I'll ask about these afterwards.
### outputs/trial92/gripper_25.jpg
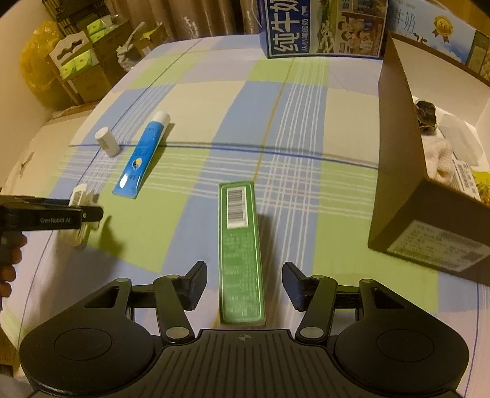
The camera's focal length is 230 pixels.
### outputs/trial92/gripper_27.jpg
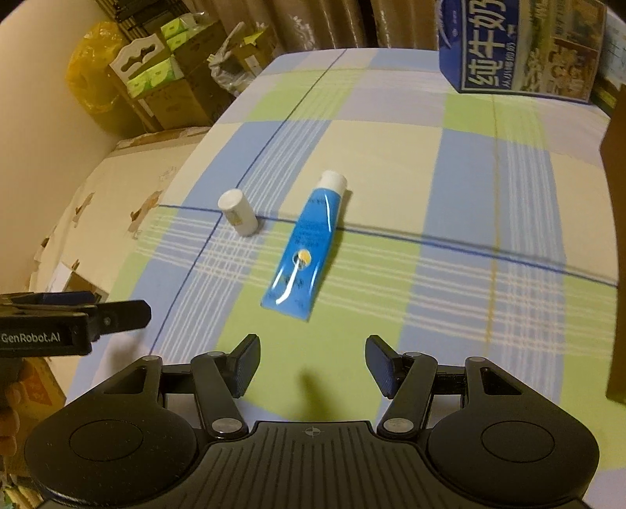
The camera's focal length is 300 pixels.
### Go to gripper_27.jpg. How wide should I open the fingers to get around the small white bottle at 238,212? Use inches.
1.0

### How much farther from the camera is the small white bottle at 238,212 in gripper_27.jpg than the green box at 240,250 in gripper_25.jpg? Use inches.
4.7

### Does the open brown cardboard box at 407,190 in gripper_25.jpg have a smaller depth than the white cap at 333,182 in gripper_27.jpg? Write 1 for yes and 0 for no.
1

